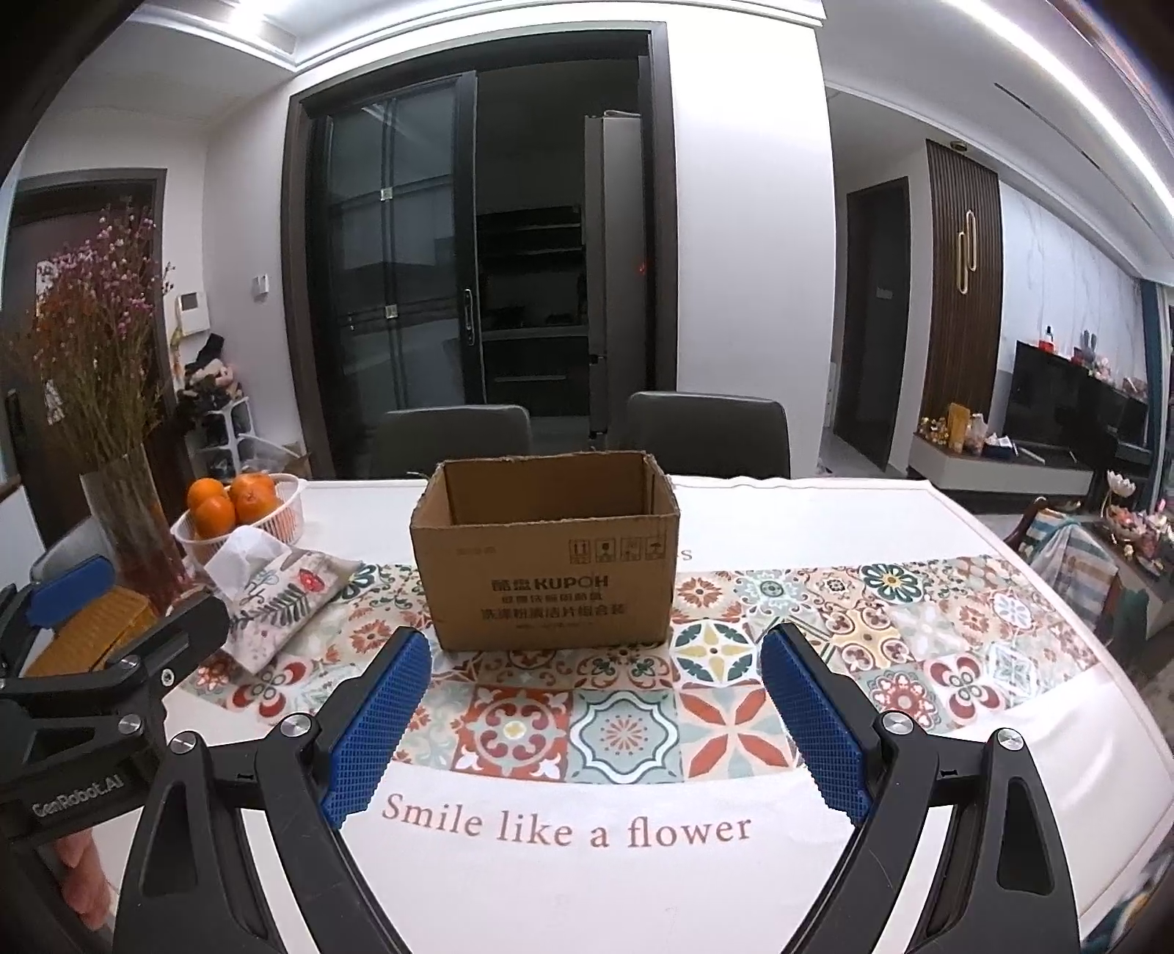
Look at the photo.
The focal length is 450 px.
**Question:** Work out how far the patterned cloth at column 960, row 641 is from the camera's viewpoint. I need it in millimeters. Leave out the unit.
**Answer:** 385

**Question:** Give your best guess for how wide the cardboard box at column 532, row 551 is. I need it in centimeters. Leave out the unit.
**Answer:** 22.7

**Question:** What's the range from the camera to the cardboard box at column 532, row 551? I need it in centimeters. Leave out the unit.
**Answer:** 37.6

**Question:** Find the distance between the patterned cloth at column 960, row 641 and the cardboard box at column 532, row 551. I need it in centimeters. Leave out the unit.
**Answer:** 49.7

